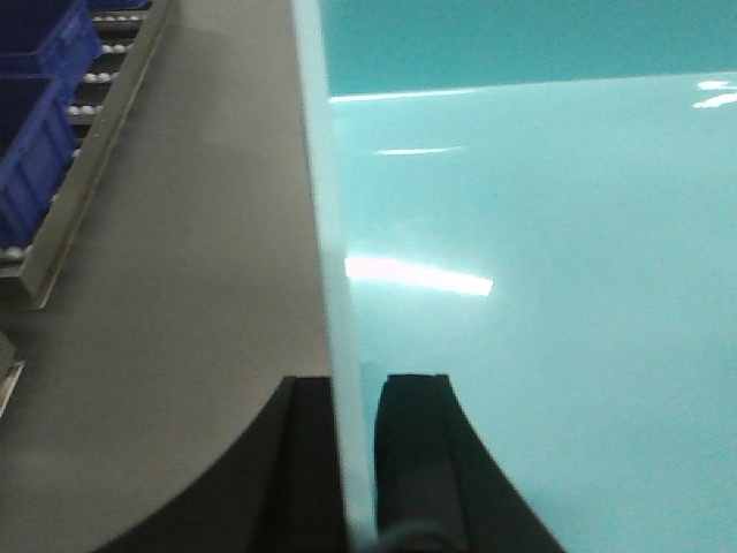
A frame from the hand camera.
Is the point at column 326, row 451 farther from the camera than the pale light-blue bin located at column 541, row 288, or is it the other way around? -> pale light-blue bin located at column 541, row 288
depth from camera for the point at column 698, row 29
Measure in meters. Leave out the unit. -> 0.207
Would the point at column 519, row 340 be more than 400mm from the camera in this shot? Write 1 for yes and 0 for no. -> 0
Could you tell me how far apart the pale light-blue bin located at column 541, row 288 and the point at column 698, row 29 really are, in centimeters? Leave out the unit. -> 11.3
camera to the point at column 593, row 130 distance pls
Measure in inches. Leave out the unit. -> 8.4
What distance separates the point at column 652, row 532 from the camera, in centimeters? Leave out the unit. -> 15.2
